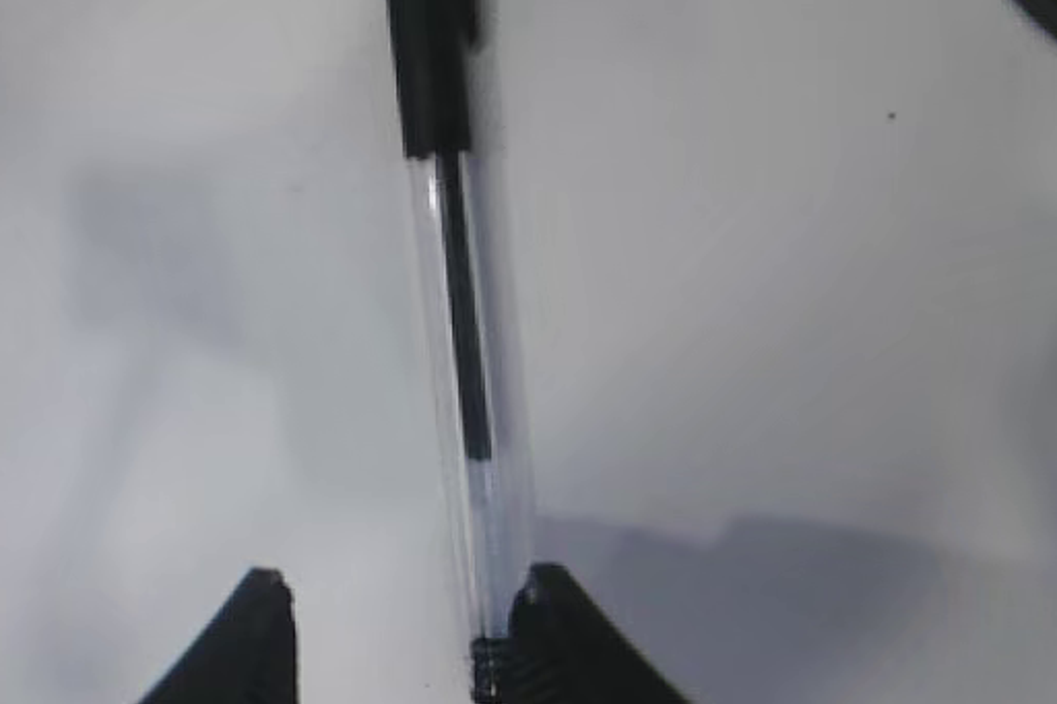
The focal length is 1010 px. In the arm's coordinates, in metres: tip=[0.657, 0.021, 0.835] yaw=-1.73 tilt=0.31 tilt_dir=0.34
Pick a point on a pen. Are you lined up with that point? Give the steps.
Pen: pixel (455, 321)
Where the gripper would land: (429, 508)
Error right in the image ≈ 0.004 m
Error up in the image ≈ 0.029 m
Image right, in the arm's axes = (cos(yaw), sin(yaw)) = (cos(-1.73), sin(-1.73)) = (-0.159, -0.987)
Image up, in the arm's axes = (-sin(yaw), cos(yaw)) = (0.987, -0.159)
Move = error right * image right + error up * image up = 0.004 * (-0.159, -0.987) + 0.029 * (0.987, -0.159) = (0.028, -0.009) m
Goal = tip + move = (0.657, 0.021) + (0.028, -0.009) = (0.685, 0.012) m
Distance to move = sqrt(0.028^2 + (-0.009)^2) = 0.029 m
Lined up (within 0.02 m)? 0.029 >= 0.02, so no
